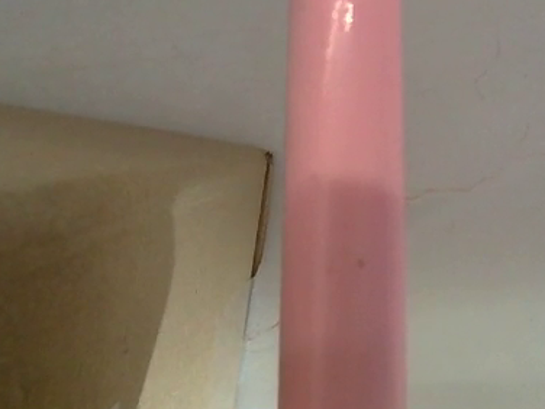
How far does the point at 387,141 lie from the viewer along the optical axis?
0.058m

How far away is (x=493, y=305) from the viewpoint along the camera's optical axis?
18.4 cm

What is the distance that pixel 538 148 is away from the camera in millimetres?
177

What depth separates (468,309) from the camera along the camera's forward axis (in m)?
0.186

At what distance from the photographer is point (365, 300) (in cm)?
5.4

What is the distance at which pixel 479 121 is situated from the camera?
0.179 m

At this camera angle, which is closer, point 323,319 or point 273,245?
point 323,319

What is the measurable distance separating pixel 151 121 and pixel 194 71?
0.072 ft

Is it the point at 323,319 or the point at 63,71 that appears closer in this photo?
the point at 323,319

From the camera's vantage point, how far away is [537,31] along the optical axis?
0.173m

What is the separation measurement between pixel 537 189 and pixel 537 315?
0.139 feet

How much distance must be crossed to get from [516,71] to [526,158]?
1.08 inches

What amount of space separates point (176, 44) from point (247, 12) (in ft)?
0.083

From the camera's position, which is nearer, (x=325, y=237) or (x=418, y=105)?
(x=325, y=237)

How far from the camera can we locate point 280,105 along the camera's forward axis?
0.618ft

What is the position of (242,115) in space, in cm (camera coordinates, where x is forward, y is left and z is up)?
(19.1, 0.9, 2.9)

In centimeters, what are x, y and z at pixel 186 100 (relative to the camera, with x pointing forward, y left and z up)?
(19.3, 2.8, 3.4)

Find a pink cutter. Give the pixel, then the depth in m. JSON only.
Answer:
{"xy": [344, 186], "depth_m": 0.056}
